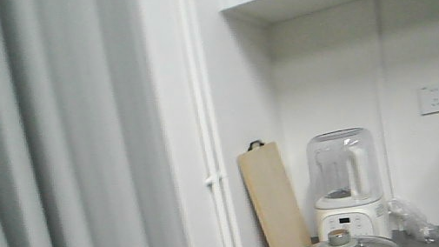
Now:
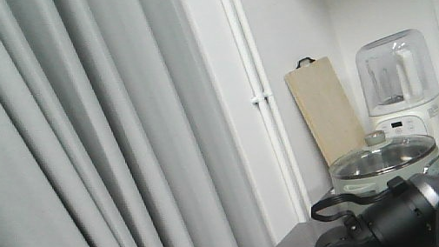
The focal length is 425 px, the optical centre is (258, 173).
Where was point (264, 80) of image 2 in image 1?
[220, 160]
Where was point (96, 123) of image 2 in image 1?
[22, 192]
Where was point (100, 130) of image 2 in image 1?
[27, 202]
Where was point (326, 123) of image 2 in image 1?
[274, 210]
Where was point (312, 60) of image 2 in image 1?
[262, 144]
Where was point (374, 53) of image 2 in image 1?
[325, 146]
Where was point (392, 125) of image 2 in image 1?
[340, 221]
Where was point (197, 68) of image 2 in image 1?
[152, 136]
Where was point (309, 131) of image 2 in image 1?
[255, 218]
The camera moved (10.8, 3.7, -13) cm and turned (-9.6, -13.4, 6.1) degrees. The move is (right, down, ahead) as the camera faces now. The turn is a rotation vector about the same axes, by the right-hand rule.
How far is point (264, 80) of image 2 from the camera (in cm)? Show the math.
Match in image 1: (220, 160)
Lens distortion: small
Corrected for the turn = (220, 160) rotated by (9.6, 13.4, -6.1) degrees = (315, 86)
Shift in x = 315 − 264 = 51 px
Pixels from centre = 315 − 258 = 57 px
Depth = (focal length × move right − pixels from centre × move ahead) / shift = (425 × 10.8 − 57 × (-13)) / 51 = (4590 − (-741)) / 51 = 5331 / 51 = 104.5 cm
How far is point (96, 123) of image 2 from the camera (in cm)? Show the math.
Match in image 1: (22, 192)
Lens distortion: small
Corrected for the turn = (22, 192) rotated by (9.6, 13.4, -6.1) degrees = (138, 140)
Shift in x = 138 − 96 = 42 px
Pixels from centre = 138 − 258 = -120 px
Depth = (focal length × move right − pixels from centre × move ahead) / shift = (425 × 10.8 − (-120) × (-13)) / 42 = (4590 − 1560) / 42 = 3030 / 42 = 72.1 cm
